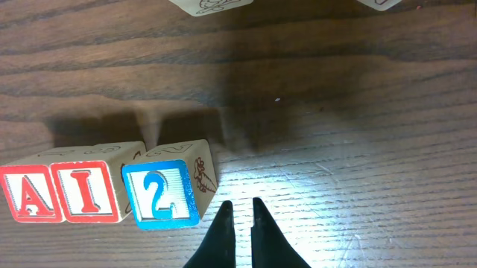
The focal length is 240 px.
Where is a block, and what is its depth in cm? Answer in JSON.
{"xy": [169, 176], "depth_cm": 9.8}
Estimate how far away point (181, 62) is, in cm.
11.5
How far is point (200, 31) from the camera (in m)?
0.111
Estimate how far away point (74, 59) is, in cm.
12.5
